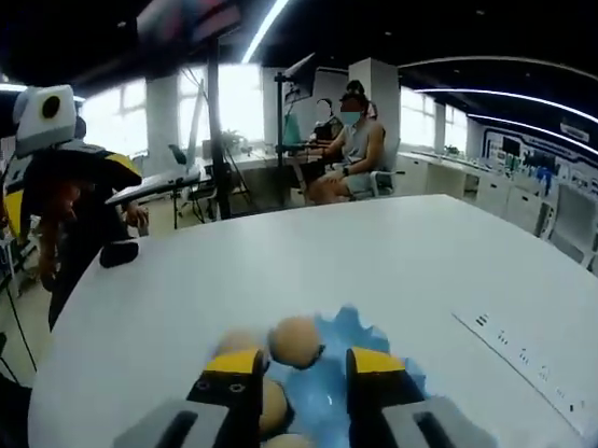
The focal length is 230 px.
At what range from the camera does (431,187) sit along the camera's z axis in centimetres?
265.2

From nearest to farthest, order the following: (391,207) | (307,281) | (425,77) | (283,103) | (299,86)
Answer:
(307,281)
(391,207)
(299,86)
(283,103)
(425,77)

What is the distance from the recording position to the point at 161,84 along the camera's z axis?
10.295 feet

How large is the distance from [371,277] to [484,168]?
4956 millimetres

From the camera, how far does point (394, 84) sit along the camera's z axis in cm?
350.7

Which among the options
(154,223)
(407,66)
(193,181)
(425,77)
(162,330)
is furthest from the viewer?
(425,77)

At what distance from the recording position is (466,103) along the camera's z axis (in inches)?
181.89

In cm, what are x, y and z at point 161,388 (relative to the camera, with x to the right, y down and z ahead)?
(-13.2, 15.0, 14.0)

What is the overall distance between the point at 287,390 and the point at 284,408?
0.021 meters

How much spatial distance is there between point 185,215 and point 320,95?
3.692 m

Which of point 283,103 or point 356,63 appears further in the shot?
point 356,63

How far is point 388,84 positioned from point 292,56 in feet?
6.341

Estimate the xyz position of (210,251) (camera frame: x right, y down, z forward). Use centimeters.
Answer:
(-16.3, 4.8, 39.3)

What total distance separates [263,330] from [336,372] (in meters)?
0.105

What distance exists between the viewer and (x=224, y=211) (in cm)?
73.8

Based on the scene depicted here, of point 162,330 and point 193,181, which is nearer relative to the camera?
point 162,330

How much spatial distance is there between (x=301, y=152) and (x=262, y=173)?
1.562ft

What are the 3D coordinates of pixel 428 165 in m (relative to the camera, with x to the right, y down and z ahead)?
(1.649, -0.792, 2.513)

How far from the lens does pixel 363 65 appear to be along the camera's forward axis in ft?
11.101

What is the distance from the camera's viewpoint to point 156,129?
3405 mm

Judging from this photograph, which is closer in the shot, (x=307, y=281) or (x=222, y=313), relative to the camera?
(x=222, y=313)

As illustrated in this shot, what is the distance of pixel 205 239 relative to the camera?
0.441 m

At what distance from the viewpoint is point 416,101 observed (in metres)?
4.748
